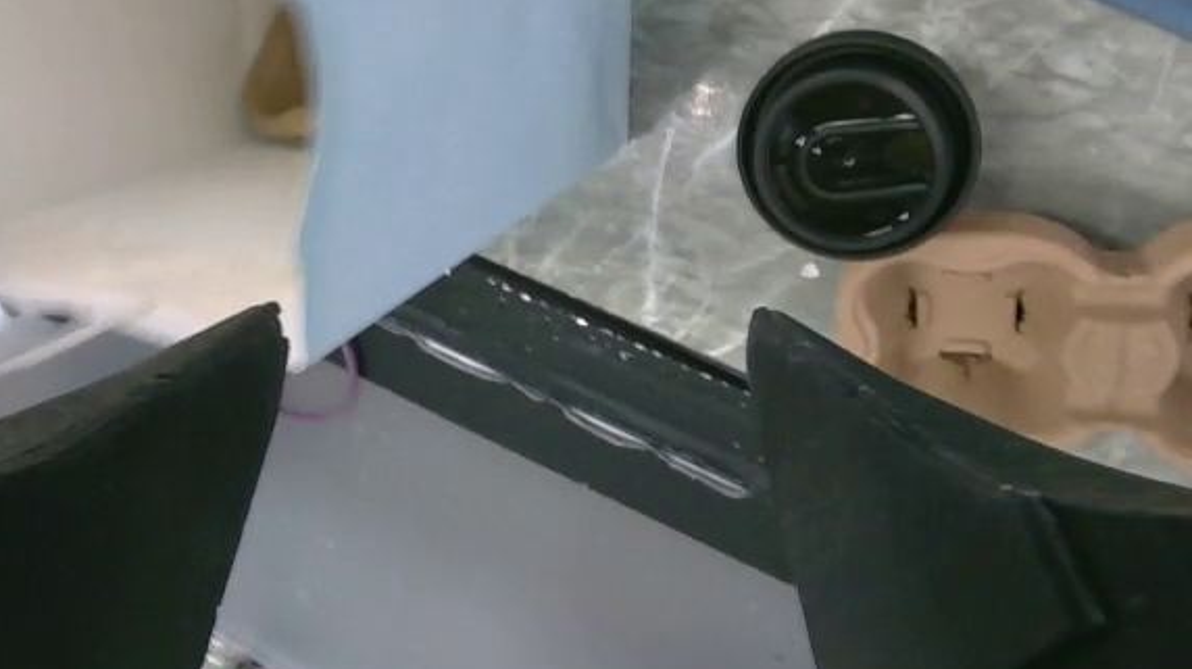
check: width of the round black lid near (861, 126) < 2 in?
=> no
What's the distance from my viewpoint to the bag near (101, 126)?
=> about 35.9 cm
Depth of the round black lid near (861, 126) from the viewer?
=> about 29.5 cm
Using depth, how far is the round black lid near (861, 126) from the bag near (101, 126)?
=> about 31.7 cm
